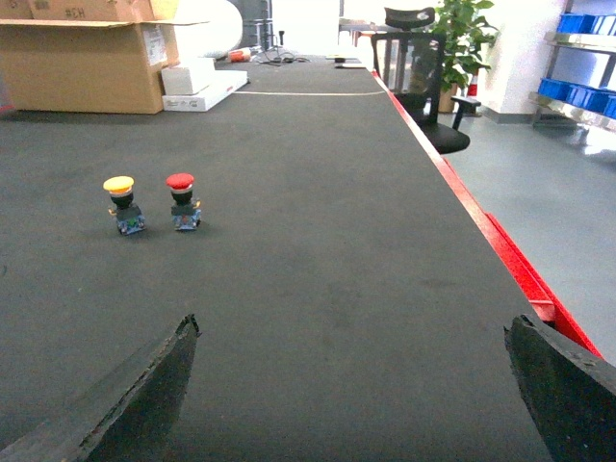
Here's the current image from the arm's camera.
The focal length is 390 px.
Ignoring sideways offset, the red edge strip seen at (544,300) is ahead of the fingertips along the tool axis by 284 millimeters.
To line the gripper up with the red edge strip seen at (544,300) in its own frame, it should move 256 millimeters to the right and 219 millimeters down.
